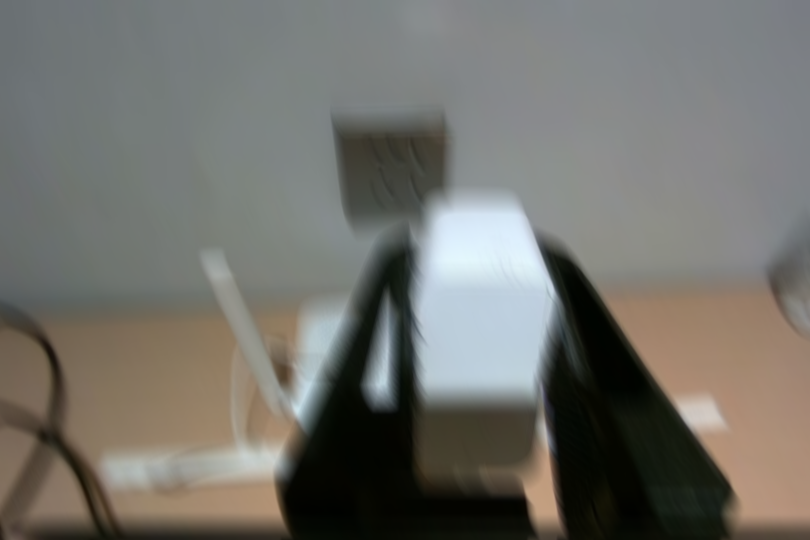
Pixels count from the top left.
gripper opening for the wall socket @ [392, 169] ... 82 millimeters
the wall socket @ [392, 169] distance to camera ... 374 millimeters
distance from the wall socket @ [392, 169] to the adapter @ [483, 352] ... 301 millimeters
